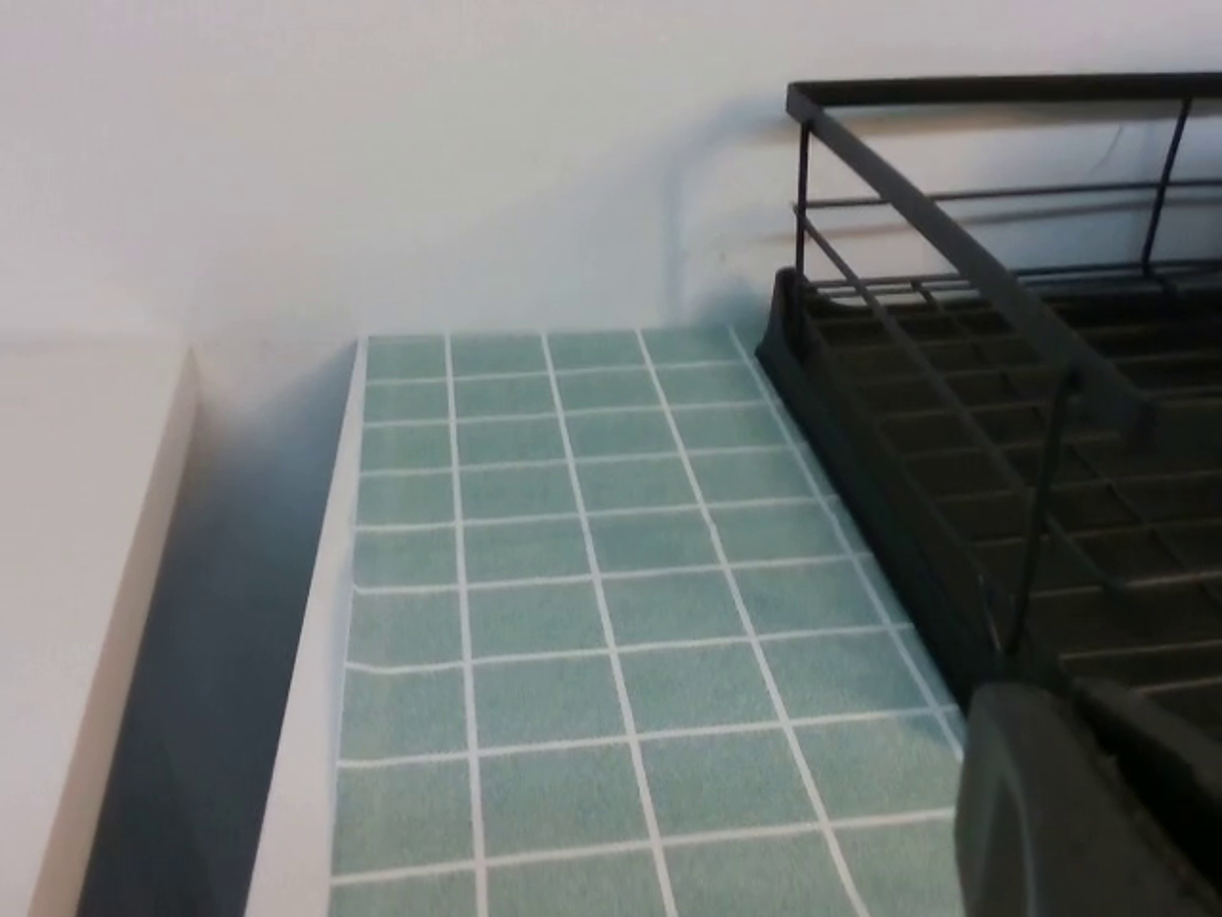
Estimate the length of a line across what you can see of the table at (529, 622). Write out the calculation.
True size ~ 21.2 cm
Opposite edges: (305, 623), (907, 621)
Apparent size = sqrt((907 - 305)**2 + (623 - 621)**2) = 602 px
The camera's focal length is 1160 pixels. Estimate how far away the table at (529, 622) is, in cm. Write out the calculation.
Distance = focal length * true size / apparent size = 1160 * 21.2 / 602 = 40.9 cm
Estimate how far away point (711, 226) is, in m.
0.605
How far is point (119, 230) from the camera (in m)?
0.583
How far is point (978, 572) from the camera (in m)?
0.374
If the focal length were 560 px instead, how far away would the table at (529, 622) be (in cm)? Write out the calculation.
Distance = focal length * true size / apparent size = 560 * 21.2 / 602 = 19.7 cm
